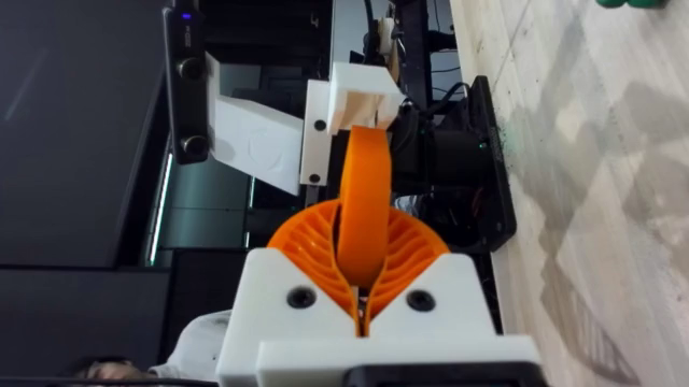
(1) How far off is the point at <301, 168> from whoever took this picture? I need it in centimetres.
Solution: approximately 27.4 centimetres
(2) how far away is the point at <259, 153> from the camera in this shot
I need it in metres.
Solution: approximately 0.286 metres
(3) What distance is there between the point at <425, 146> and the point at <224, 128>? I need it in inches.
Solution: approximately 8.5 inches
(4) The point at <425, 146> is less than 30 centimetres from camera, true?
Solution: no
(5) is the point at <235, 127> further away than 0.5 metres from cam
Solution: no
